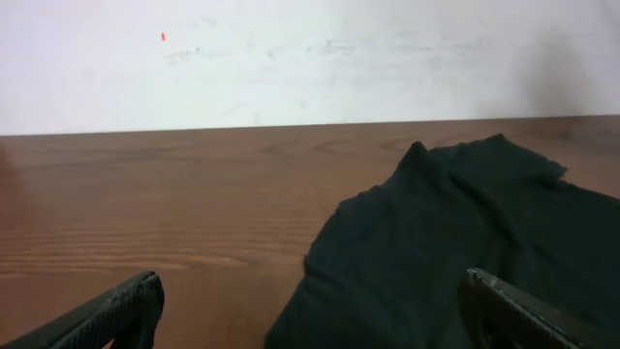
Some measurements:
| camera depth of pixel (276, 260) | 32.2 centimetres |
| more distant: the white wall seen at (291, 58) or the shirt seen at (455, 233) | the white wall |
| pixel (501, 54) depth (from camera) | 55.4 centimetres |
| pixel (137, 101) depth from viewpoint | 55.8 centimetres |
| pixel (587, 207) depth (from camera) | 38.7 centimetres |
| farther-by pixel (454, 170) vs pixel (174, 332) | 19.8 centimetres |
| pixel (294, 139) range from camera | 55.4 centimetres |
